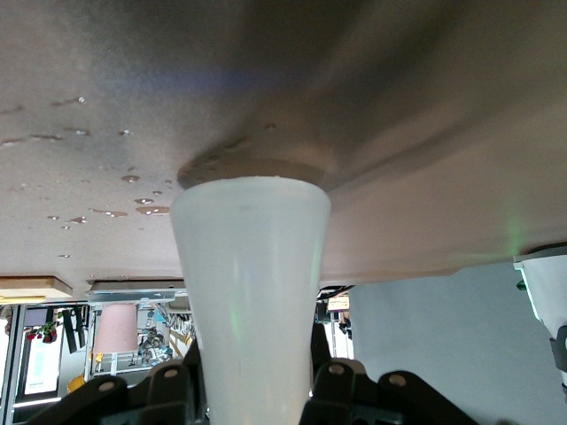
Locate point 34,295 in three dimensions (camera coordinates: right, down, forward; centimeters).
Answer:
(-46.5, 15.1, 62.8)

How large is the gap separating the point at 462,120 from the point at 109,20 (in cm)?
9.5

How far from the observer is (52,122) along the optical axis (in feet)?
0.306

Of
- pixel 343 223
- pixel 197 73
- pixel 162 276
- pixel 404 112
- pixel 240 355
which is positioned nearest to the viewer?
pixel 197 73

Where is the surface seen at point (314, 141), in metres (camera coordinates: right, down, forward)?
(0.010, -0.024, 0.112)

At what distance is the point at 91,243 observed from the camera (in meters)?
0.261

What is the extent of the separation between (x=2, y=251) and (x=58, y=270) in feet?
0.498

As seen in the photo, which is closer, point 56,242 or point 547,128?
point 547,128

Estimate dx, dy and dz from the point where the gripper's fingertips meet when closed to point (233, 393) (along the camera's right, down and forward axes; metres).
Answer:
(-0.007, 0.003, -0.045)

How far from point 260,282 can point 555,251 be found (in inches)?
17.62

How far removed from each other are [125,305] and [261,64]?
2.181 ft

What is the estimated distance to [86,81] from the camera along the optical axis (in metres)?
0.077

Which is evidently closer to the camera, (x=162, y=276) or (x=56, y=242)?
(x=56, y=242)

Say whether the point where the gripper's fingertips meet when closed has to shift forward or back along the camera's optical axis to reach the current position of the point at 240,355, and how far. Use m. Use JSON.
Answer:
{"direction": "back", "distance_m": 0.045}

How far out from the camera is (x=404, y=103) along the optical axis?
0.092 meters

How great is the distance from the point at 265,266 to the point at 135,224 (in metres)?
0.123

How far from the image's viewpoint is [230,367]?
120 millimetres

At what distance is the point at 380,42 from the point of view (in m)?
0.070

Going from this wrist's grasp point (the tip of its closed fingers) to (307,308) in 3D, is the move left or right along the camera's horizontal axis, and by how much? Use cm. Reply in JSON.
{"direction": "right", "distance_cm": 1.9}

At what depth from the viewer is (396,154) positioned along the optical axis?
0.126 m

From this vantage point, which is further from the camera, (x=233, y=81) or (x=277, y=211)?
(x=277, y=211)

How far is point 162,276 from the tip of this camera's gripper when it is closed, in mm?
482

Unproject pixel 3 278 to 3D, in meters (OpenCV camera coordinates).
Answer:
(-0.377, 0.086, 0.454)

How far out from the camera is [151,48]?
2.69 inches

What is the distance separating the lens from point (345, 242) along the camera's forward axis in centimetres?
30.9

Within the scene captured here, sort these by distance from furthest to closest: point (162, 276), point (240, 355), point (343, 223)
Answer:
point (162, 276) > point (343, 223) > point (240, 355)

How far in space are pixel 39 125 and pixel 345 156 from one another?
9.5cm
